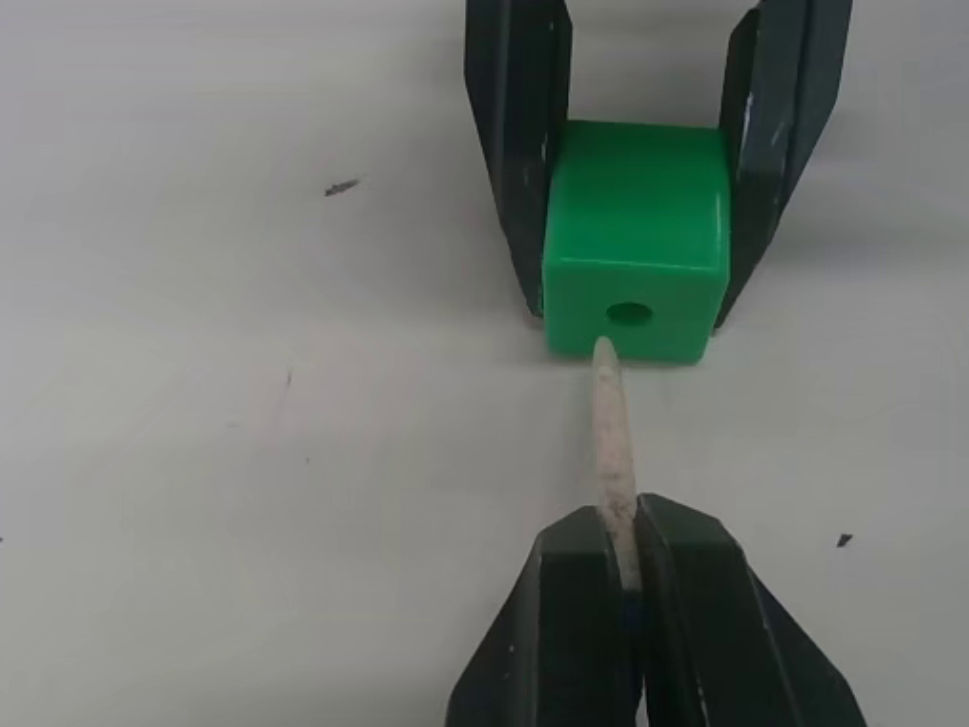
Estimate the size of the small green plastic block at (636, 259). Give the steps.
Real size ≈ 3.6 cm
Edges: (630, 357), (645, 125)
Size in pixels = √((645 - 630)² + (357 - 125)²) = 232 px
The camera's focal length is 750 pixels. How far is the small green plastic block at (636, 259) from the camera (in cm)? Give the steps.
Distance from the camera = focal length × real size / size in pixels = 750 × 3.6 / 232 = 11.6 cm
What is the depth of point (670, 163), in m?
0.11
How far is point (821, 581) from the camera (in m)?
0.11
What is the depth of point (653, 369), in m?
0.13
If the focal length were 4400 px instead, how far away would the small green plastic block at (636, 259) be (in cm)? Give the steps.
Distance from the camera = focal length × real size / size in pixels = 4400 × 3.6 / 232 = 68.3 cm
